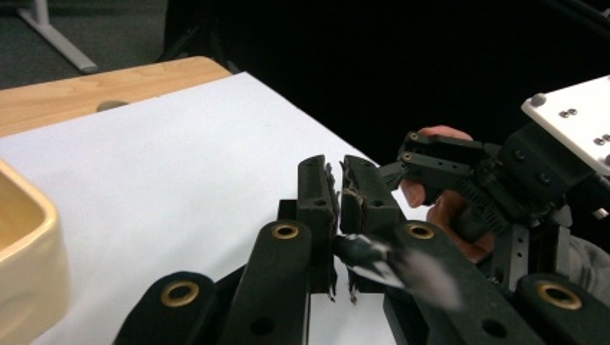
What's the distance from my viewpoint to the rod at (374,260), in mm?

68 mm.

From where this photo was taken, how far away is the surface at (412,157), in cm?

22.2 cm.

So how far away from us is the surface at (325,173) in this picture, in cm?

10.5 cm.

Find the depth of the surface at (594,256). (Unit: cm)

26.7 cm.

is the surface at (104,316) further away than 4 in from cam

Yes.

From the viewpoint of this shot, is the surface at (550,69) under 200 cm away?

Yes.

